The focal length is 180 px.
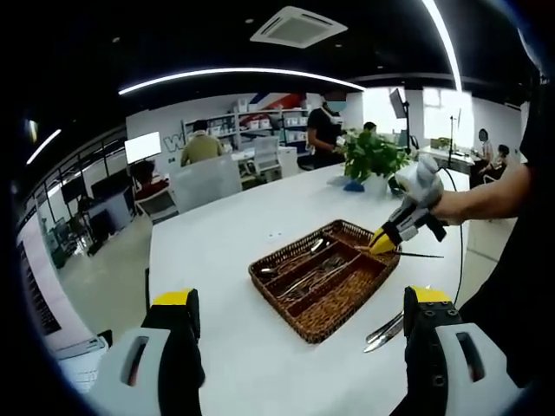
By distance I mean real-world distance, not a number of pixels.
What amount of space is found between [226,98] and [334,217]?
5584mm

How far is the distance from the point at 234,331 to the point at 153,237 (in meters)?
0.714

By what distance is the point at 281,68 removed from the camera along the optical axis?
3499 mm

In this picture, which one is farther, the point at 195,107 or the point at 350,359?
the point at 195,107

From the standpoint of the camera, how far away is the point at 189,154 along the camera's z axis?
6.494ft

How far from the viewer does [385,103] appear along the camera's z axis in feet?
14.050

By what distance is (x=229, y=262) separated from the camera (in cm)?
53.7

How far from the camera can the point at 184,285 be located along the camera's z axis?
0.438 metres

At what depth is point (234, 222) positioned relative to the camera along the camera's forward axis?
779mm

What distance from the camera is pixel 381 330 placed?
0.936ft

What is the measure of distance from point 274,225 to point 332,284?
1.241 feet

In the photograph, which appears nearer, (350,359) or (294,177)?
(350,359)

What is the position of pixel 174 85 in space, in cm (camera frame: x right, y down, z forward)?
(-306.0, -327.6, 304.9)

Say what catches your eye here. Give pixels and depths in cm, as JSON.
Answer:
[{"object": "white table", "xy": [217, 251], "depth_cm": 58.7}]

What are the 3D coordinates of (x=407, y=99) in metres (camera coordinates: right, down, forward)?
(3.246, -3.295, 3.770)

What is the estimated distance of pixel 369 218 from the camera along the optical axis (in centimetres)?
69.2

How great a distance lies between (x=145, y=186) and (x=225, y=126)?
4043mm

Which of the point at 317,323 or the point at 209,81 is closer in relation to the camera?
the point at 317,323
